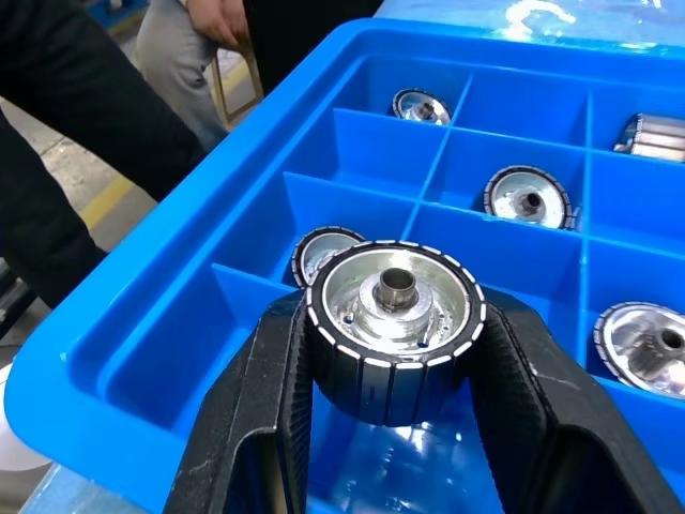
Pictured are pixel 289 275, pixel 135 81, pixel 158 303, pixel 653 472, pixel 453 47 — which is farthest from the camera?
pixel 135 81

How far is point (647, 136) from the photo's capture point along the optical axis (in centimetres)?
16.9

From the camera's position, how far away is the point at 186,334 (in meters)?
0.125

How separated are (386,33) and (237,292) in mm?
151

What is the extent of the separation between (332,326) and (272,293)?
51 mm

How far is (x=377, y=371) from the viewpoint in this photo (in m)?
0.074

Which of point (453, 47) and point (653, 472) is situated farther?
point (453, 47)

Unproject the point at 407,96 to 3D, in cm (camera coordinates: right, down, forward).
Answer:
(3.3, -7.7, 19.9)

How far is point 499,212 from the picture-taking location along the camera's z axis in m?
0.156

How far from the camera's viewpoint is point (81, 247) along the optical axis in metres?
0.663

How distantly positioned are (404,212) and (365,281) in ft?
0.226

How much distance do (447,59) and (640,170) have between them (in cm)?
9.8

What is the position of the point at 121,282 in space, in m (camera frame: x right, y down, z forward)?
(-0.056, 0.006, 0.109)

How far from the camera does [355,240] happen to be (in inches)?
5.91

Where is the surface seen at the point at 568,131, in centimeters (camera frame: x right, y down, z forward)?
(10.8, -6.0, 19.5)

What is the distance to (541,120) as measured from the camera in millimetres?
198

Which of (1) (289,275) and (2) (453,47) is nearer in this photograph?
(1) (289,275)

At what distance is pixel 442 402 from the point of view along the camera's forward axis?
83 mm

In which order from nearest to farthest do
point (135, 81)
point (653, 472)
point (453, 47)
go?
point (653, 472) → point (453, 47) → point (135, 81)

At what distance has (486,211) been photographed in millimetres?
157

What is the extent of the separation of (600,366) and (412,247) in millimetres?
76

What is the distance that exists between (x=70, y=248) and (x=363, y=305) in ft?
2.289

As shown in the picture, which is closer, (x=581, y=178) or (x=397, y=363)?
(x=397, y=363)
